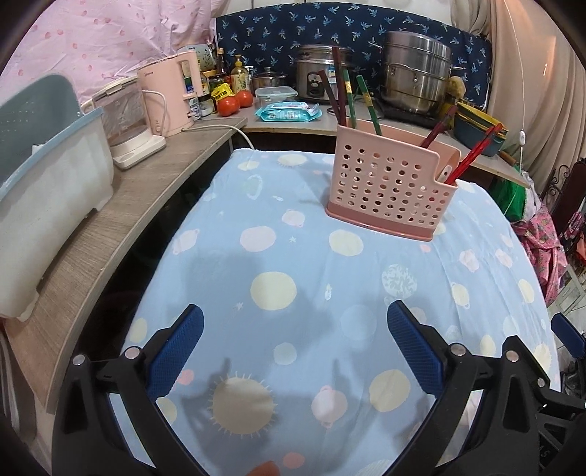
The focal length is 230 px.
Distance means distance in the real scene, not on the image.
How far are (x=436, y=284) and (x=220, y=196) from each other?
37.3 cm

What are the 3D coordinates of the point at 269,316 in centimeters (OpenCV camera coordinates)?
(-2.7, 8.7, 23.6)

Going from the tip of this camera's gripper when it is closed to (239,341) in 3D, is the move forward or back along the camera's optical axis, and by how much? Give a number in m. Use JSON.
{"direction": "forward", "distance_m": 0.084}

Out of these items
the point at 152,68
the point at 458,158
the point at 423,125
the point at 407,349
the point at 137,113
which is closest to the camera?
the point at 407,349

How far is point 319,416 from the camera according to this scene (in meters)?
0.162

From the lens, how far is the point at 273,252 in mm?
297

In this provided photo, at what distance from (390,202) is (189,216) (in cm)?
31.6

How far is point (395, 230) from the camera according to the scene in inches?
12.78

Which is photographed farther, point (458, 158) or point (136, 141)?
point (136, 141)

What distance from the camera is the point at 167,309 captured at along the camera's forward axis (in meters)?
0.235

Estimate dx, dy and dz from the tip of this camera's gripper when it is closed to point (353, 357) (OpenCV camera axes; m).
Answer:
(0.062, 0.090, 0.073)

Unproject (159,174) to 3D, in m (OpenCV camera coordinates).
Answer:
(-0.266, -0.126, 0.379)

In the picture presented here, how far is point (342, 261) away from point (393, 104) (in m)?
0.735

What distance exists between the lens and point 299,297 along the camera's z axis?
0.830ft

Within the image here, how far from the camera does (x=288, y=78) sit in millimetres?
954

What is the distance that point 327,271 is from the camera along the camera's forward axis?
0.278 metres

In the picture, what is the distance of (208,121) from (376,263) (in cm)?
62.9

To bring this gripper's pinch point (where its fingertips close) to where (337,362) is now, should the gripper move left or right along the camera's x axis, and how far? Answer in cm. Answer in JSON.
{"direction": "right", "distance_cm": 4.4}

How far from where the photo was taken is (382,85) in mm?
683

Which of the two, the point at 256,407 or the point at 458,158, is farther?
the point at 458,158

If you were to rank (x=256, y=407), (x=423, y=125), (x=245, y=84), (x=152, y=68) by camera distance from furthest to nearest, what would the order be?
(x=245, y=84) → (x=423, y=125) → (x=152, y=68) → (x=256, y=407)

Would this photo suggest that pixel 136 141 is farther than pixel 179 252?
Yes

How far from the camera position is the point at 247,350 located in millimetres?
209

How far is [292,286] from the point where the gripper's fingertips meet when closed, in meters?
0.134

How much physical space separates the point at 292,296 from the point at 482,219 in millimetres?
437

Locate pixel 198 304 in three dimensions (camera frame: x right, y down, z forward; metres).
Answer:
(-0.113, 0.080, 0.242)

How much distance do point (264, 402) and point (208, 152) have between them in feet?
1.534
